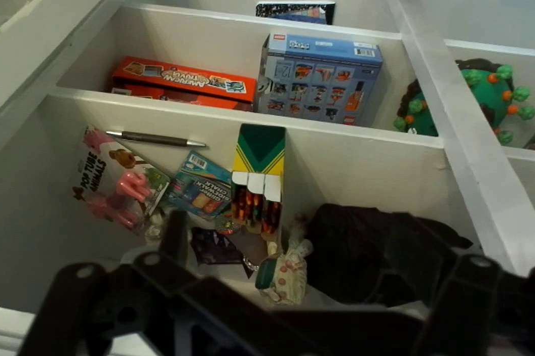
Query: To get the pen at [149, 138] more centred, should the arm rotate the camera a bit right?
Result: no
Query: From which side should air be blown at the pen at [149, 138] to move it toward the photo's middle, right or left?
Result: left
